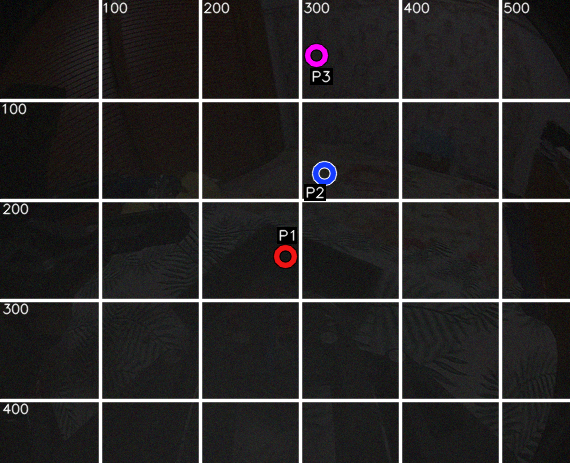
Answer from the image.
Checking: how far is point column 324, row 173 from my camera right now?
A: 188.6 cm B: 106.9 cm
B
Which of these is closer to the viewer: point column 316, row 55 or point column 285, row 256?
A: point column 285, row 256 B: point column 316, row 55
A
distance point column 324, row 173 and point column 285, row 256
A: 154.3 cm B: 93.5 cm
B
